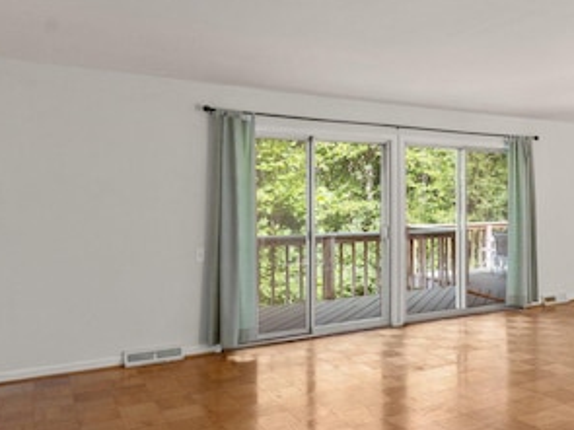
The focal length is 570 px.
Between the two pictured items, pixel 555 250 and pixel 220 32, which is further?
pixel 555 250

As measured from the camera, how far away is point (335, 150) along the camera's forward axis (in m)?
6.02

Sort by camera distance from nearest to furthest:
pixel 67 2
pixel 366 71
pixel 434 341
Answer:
pixel 67 2
pixel 366 71
pixel 434 341

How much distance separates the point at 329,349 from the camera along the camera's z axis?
5.46 meters

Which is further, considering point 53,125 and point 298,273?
point 298,273

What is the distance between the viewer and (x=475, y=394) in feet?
13.2

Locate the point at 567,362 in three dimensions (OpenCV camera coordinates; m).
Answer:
(2.40, 1.28, 4.59)

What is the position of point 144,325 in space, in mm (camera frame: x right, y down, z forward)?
(-1136, 928, 5308)

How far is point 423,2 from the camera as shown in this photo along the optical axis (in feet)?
9.61

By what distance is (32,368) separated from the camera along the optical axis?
502cm

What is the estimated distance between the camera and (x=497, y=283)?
7229mm

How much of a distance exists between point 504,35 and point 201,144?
2.97m

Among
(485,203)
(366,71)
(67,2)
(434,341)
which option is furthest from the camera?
(485,203)

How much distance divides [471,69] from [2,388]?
4261 mm

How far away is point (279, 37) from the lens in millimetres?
3766

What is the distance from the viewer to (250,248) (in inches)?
215

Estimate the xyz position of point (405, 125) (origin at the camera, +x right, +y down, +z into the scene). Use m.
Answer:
(1.33, -0.99, 6.17)

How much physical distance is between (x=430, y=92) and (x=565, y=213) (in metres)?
3.23

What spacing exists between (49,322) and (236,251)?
1.50 metres

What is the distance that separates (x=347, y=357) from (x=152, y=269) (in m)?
1.85

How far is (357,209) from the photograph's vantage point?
243 inches

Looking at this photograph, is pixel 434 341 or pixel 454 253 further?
pixel 454 253

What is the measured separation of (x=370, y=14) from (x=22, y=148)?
307 centimetres
